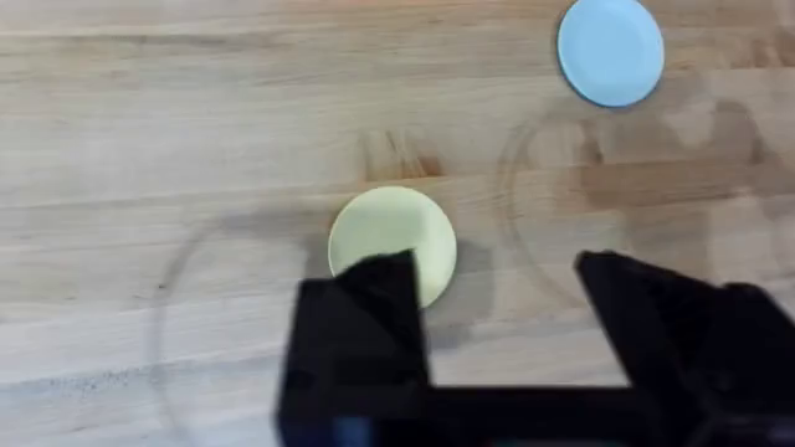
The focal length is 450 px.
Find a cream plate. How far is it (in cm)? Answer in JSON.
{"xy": [391, 236], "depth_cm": 40.7}
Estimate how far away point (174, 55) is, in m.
0.385
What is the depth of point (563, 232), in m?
0.438
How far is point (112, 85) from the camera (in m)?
0.376
